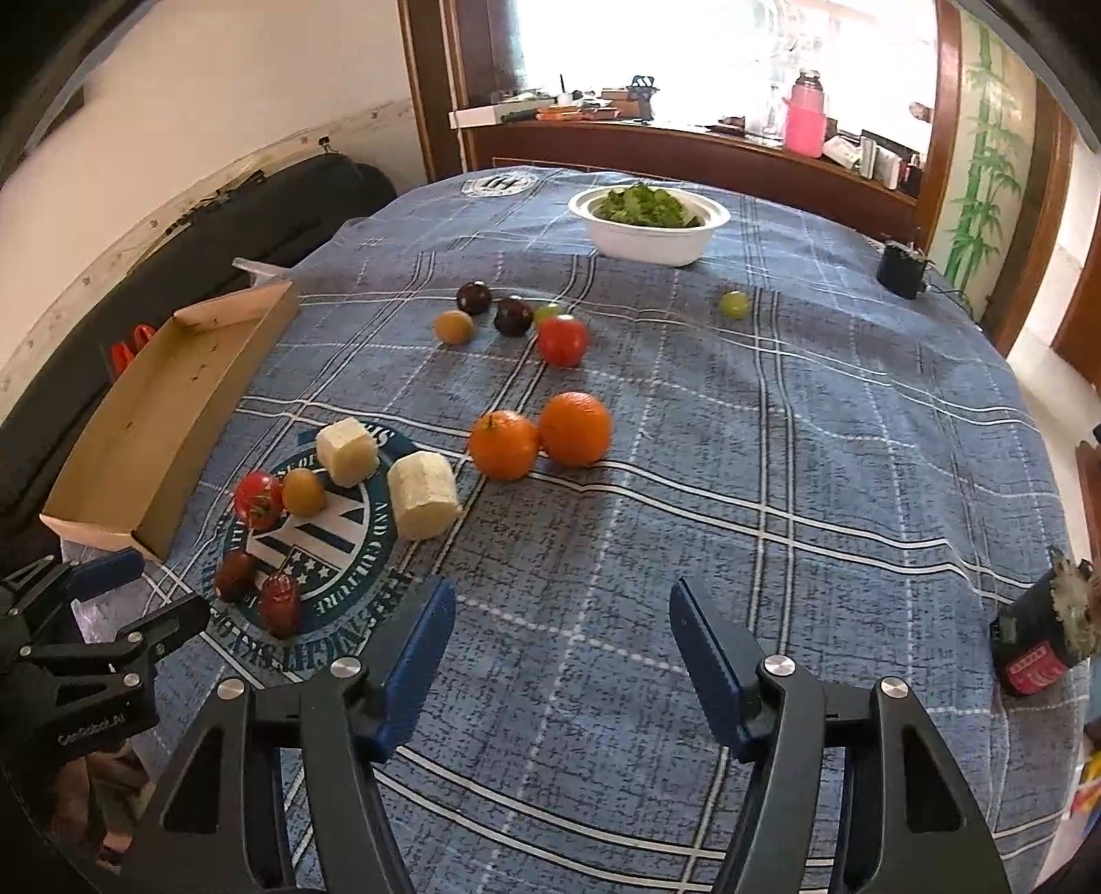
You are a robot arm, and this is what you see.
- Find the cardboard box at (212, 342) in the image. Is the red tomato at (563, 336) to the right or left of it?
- right
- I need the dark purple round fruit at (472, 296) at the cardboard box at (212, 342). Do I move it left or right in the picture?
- left
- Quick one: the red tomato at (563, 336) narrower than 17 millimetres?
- no
